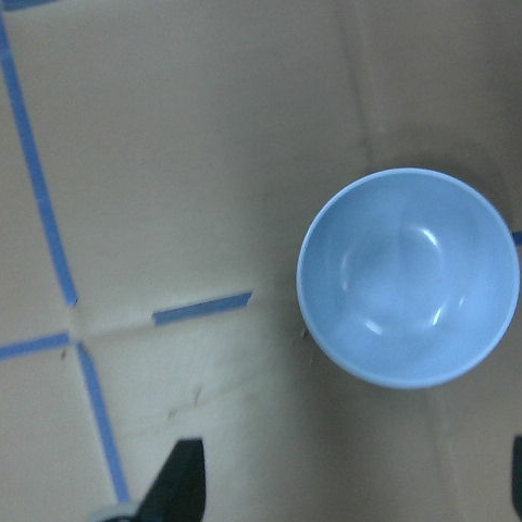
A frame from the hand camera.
How much should the hand move in the plane at right angles to the fingers to point right at the blue bowl seen at (408,277)?
(1) right by 4.7 centimeters / up by 2.7 centimeters (2) right by 4.7 centimeters / down by 2.7 centimeters (3) left by 4.7 centimeters / up by 2.7 centimeters (4) left by 4.7 centimeters / down by 2.7 centimeters
1
How far ahead of the fingertips is the blue bowl seen at (408,277), measured along the gripper's pointing direction?
(1) 28.5 centimeters (2) 19.4 centimeters
2
